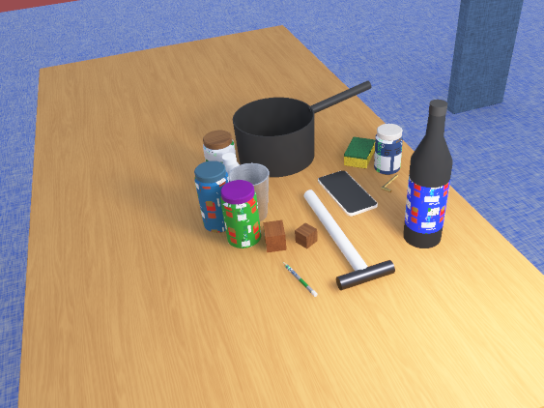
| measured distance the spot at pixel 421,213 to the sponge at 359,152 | 0.33 metres |
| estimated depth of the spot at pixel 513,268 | 1.00 metres |
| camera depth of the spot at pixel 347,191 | 1.21 metres |
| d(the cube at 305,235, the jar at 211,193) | 0.21 metres |
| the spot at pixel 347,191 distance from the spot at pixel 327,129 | 0.31 metres |
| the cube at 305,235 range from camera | 1.07 metres |
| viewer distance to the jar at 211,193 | 1.08 metres |
